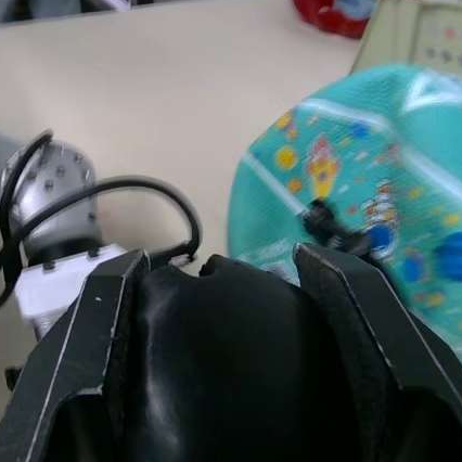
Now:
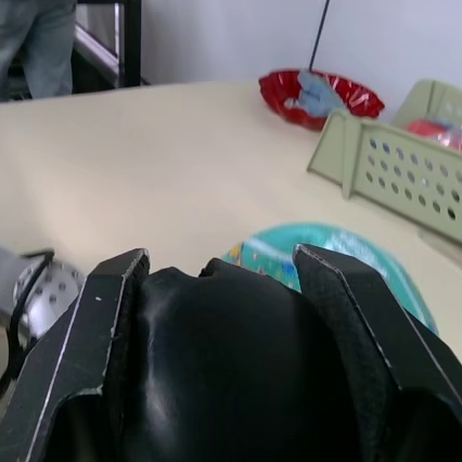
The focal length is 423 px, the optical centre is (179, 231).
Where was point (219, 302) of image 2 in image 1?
on the gripper
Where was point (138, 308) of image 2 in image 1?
on the gripper
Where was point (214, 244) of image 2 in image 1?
[246, 151]
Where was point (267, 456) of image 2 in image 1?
on the gripper
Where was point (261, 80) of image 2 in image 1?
out of view
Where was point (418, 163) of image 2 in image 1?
out of view
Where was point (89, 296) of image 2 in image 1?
on the gripper
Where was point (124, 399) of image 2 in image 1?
on the gripper
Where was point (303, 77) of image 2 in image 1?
out of view
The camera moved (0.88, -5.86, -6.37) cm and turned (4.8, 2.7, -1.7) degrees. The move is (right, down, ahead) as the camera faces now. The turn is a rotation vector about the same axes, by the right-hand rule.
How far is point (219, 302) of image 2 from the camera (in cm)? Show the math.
Same point in image 1: it moves with the camera, so can't triangulate
Depth ~ 7.7 cm
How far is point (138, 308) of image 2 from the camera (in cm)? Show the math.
Same point in image 1: it moves with the camera, so can't triangulate
Depth ~ 8.0 cm
